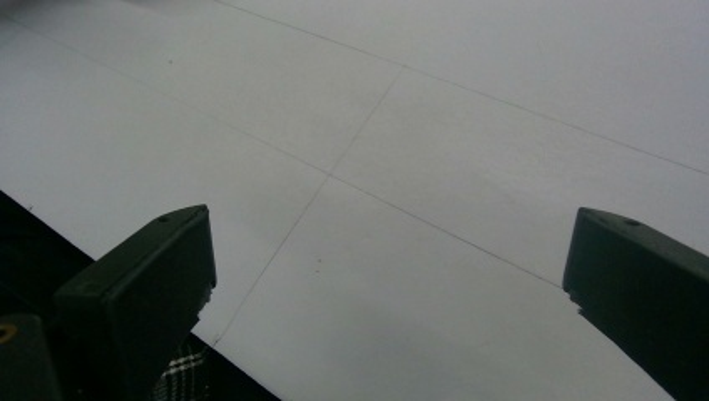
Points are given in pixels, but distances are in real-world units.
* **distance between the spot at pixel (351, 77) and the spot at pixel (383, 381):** 180 millimeters
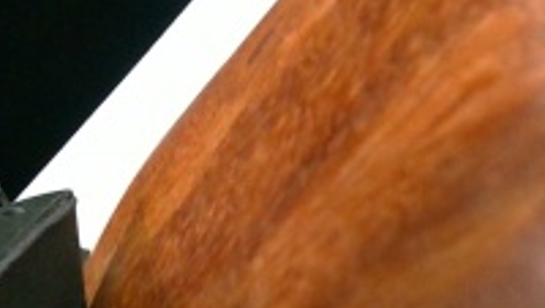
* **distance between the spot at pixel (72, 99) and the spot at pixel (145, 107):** 832 millimeters
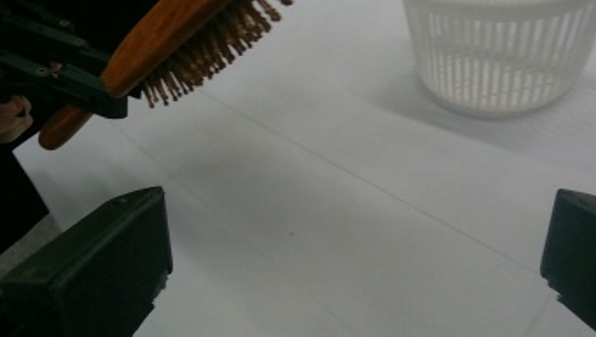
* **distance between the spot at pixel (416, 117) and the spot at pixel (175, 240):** 226 millimeters
